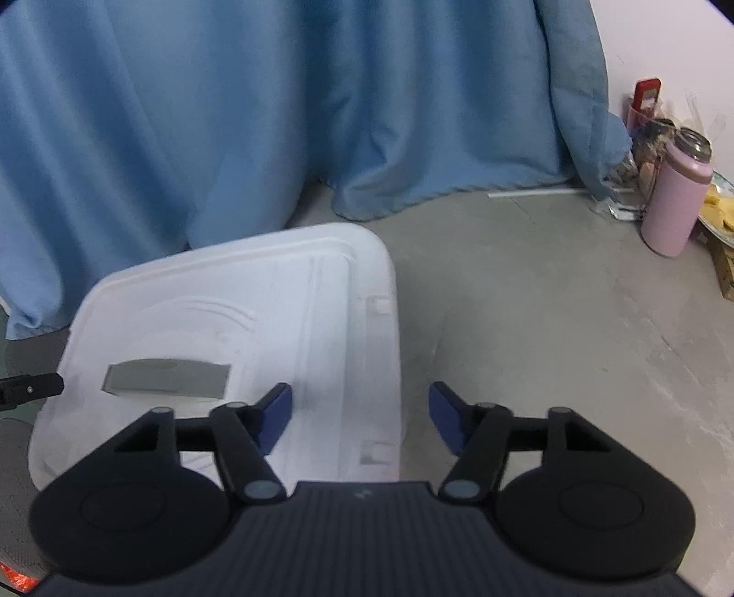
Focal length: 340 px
What's the distance from my viewpoint to point (115, 180)? I need it in centimeters.
49.8 cm.

What's the distance from my viewpoint to point (625, 301)? I need it in centimeters.
34.0 cm.

What's the distance from my viewpoint to point (433, 258)? I need it in centimeters.
46.0 cm.

What's the distance from my viewpoint to point (315, 37)? I need it in centimeters.
34.7 cm.

What's the distance from my viewpoint to point (623, 363)? I need it in centimeters.
29.6 cm.

What's the distance from my viewpoint to point (571, 82)? I need it in centimeters.
33.5 cm.

